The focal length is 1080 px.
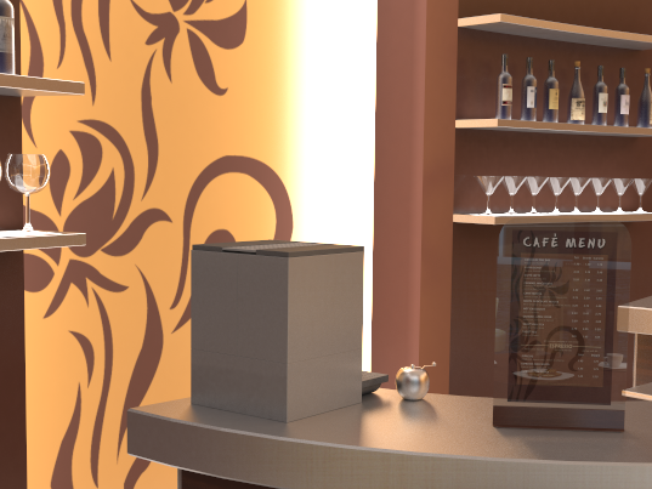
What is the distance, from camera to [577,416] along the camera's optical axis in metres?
2.10

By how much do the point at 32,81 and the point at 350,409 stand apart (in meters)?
1.30

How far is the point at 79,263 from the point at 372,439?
255cm

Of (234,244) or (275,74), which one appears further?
(275,74)

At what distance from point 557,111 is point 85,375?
2.44 m

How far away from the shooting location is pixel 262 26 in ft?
16.3

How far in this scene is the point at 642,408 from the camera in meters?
2.29

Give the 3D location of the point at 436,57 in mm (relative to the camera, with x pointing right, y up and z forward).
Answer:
(502, 847, 4894)

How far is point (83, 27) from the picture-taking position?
4255 millimetres

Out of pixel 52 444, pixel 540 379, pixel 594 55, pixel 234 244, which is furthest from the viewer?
pixel 594 55

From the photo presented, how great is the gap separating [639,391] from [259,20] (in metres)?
2.38

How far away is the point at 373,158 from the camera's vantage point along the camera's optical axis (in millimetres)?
5586

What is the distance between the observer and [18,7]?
3.17 metres

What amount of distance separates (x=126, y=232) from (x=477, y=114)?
5.46 feet

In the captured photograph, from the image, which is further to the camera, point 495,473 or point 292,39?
point 292,39

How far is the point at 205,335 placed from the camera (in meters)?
2.26

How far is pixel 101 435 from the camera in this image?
442 centimetres

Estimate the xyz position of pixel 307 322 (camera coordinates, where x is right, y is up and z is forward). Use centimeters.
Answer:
(-4, -16, 216)

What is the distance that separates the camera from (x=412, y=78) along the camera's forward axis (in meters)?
5.93

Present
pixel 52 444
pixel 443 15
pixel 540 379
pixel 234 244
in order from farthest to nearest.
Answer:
pixel 443 15
pixel 52 444
pixel 234 244
pixel 540 379

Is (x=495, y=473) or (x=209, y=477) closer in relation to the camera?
(x=495, y=473)

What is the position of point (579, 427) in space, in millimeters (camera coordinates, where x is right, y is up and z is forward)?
(501, -362, 2097)

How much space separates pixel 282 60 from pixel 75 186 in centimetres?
127
